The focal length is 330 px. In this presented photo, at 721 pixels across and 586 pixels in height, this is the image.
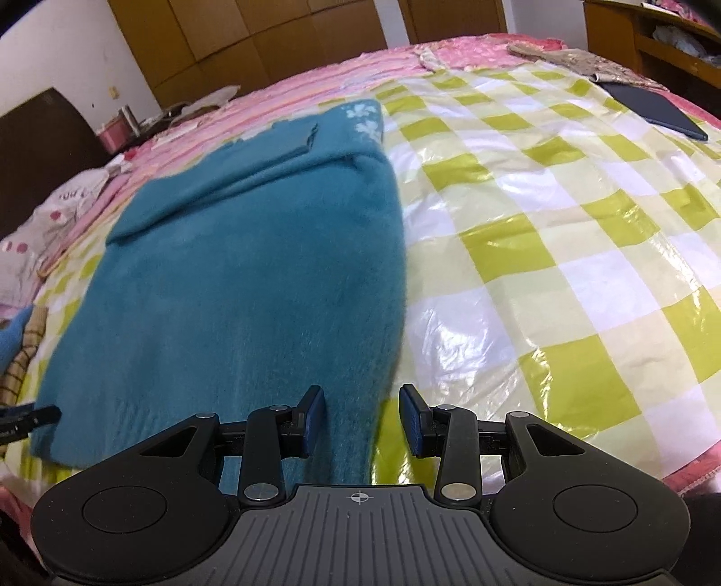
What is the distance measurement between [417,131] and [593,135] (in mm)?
218

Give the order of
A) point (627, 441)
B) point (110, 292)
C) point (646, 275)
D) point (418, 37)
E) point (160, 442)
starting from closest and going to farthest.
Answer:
point (160, 442), point (627, 441), point (646, 275), point (110, 292), point (418, 37)

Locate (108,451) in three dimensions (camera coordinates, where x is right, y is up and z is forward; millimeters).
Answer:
(-194, -108, 187)

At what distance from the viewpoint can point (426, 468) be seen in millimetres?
144

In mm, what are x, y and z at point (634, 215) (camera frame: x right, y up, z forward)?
(225, 79, 200)

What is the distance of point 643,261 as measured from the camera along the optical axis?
0.571 feet

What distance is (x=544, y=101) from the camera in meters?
0.369

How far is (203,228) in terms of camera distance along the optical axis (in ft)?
1.098

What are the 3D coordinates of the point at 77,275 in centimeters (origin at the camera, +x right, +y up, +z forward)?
(-50.2, 6.3, 43.4)

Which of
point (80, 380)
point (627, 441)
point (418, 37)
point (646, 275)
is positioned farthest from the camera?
point (418, 37)

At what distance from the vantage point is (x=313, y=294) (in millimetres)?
223

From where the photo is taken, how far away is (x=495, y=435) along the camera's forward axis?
83mm

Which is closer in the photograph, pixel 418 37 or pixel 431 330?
pixel 431 330

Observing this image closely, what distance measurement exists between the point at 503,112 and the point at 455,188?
0.709ft

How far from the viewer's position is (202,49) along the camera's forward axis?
61.94 inches

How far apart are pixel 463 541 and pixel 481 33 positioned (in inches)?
129.40

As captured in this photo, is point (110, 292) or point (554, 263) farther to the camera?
point (110, 292)

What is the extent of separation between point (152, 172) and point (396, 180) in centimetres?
86.2

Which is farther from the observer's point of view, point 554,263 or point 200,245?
point 200,245

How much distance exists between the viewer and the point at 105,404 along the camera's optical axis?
8.44 inches

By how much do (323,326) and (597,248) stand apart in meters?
0.199

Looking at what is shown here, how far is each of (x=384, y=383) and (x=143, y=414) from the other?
0.174 m

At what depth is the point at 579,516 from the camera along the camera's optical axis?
0.043 m
